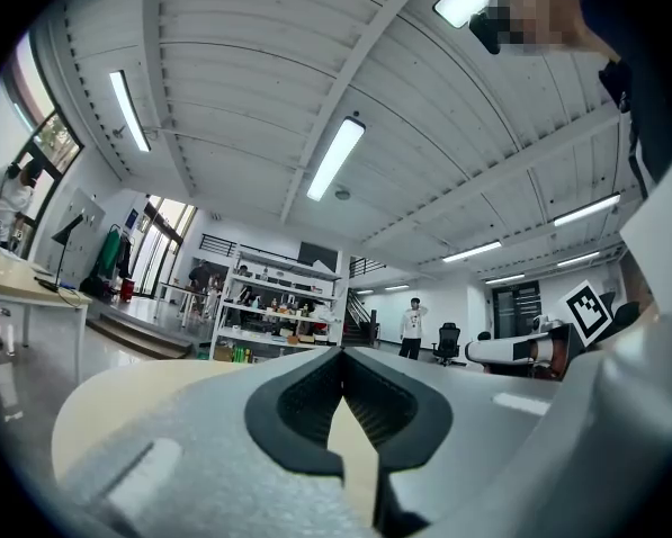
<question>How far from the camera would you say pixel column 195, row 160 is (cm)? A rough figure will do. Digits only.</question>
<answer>180</answer>
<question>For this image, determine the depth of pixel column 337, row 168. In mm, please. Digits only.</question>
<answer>1533</answer>
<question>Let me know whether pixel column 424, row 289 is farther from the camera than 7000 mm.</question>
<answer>Nope.</answer>
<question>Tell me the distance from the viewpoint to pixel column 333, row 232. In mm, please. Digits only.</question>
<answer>3546</answer>
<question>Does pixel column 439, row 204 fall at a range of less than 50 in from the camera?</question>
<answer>Nope.</answer>
